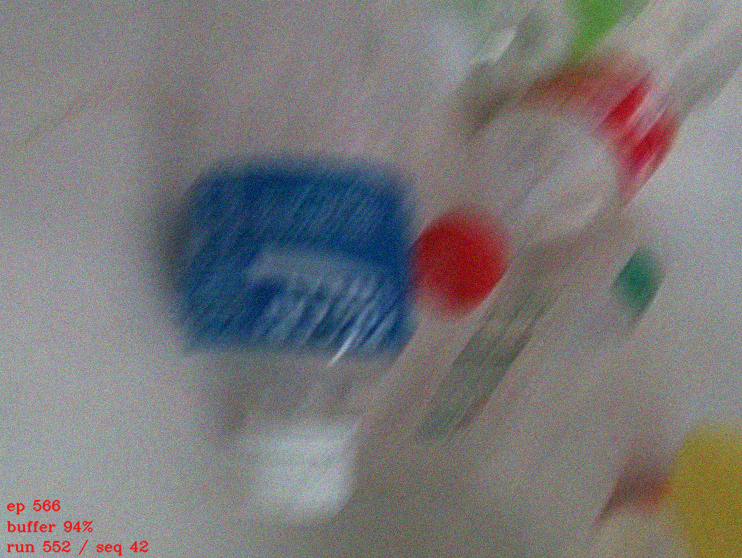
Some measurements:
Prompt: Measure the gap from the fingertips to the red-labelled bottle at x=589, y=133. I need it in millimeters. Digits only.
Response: 211

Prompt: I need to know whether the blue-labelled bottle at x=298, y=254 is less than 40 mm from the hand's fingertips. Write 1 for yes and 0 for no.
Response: 0

